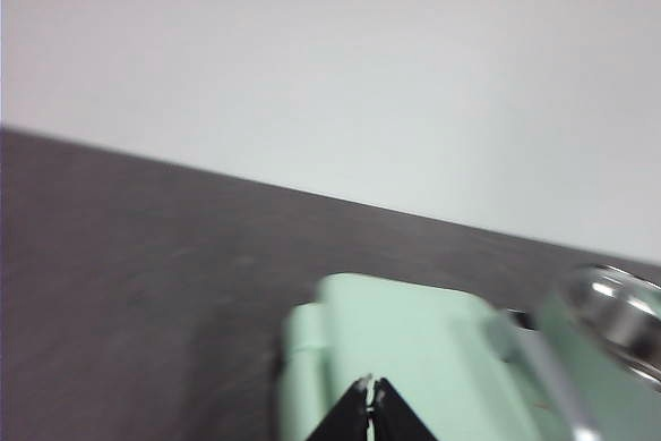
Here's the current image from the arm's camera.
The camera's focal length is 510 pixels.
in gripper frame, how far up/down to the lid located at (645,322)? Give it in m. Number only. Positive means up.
-0.12
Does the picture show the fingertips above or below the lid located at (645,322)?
below
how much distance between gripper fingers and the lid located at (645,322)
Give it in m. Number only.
0.40
